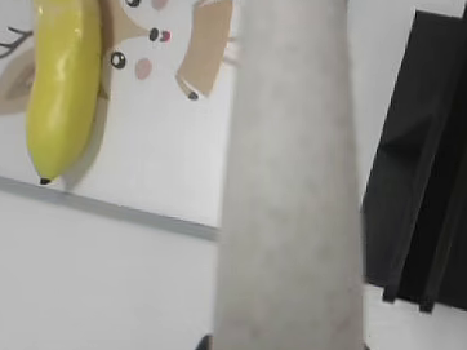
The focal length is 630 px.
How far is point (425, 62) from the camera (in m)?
0.355
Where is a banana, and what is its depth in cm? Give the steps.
Position in the image: (67, 4)
Edges: (35, 74), (99, 74)
Size in pixels = 99 − 35 = 64 px
Physical size ≈ 3.6 cm
Distance from the camera = focal length × physical size ÷ size in pixels = 630 × 3.6 ÷ 64 = 35.4 cm
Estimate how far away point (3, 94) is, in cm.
40.5
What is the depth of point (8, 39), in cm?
40.5
